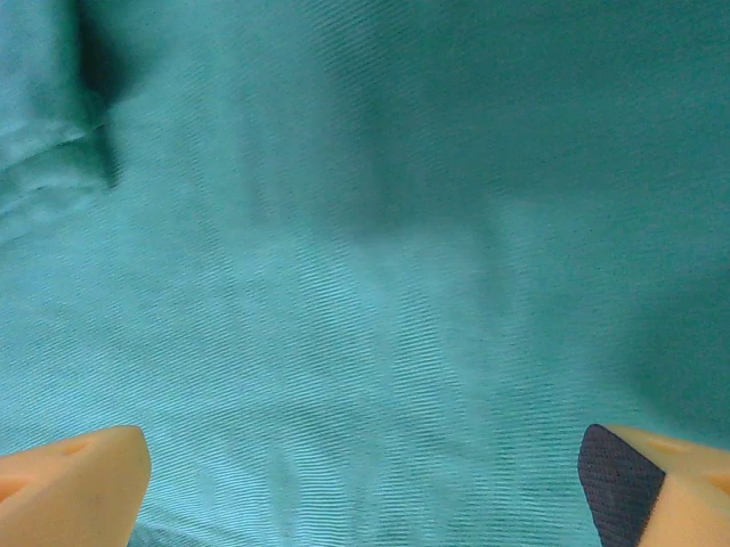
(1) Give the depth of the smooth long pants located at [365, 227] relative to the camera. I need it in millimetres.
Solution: Close to 149 millimetres.
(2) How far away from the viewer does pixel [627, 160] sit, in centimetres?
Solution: Estimated at 11.8 centimetres.
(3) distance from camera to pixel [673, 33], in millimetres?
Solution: Depth: 109 millimetres.
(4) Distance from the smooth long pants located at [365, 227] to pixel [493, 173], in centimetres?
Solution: That's roughly 4.3 centimetres.
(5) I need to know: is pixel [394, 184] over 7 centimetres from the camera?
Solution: Yes
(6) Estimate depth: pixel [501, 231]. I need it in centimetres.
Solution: 13.6 centimetres or so.
